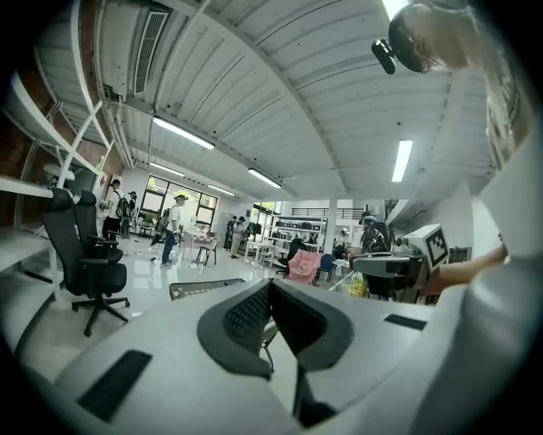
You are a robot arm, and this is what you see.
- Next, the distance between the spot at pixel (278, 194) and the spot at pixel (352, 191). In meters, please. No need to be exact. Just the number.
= 2.7
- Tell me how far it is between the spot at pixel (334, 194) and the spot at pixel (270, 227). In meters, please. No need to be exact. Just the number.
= 2.6
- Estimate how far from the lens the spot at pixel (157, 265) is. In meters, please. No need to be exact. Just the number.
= 2.2
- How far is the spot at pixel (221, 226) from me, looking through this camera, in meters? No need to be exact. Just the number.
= 5.1
